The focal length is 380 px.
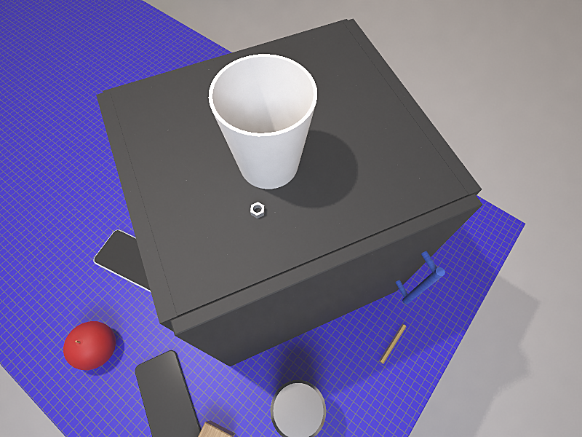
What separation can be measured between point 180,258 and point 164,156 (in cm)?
11.7

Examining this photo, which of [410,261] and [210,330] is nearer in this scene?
[210,330]

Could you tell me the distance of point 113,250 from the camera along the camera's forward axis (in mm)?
698

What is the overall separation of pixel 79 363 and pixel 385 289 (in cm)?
48.1

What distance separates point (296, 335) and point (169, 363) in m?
0.213

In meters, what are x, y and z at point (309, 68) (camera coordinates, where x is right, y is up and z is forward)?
(0.022, 0.181, 0.453)

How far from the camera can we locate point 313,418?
49.0 cm

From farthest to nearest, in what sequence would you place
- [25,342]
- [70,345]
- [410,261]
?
[25,342], [70,345], [410,261]

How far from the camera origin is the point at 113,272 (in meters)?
0.681

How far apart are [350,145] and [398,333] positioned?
37.8cm

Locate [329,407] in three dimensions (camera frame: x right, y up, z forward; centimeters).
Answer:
(6.0, -29.9, 59.4)

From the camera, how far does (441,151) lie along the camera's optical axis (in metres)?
0.400

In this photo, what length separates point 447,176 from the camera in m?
0.387

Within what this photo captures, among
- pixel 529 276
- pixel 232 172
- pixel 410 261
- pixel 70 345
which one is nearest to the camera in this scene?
pixel 232 172

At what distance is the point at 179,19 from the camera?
2154mm

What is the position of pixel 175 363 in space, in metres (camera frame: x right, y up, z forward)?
(-0.188, -0.237, 0.613)

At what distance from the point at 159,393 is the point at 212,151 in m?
0.418

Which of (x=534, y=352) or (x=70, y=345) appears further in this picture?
(x=534, y=352)

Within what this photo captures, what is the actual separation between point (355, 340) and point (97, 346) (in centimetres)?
41.0

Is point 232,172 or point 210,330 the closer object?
point 210,330

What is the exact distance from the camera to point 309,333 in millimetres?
643

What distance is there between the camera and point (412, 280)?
68.5cm

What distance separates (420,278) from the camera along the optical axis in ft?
2.252
